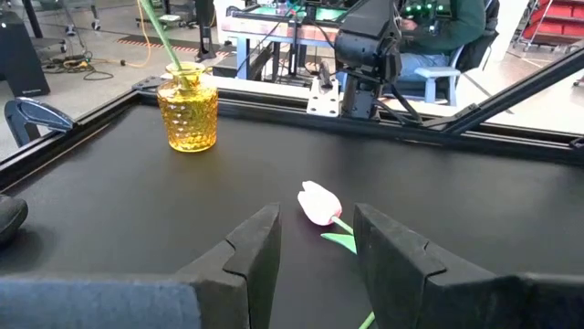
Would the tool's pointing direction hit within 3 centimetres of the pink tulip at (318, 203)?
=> No.
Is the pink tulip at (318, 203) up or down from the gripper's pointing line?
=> Down.
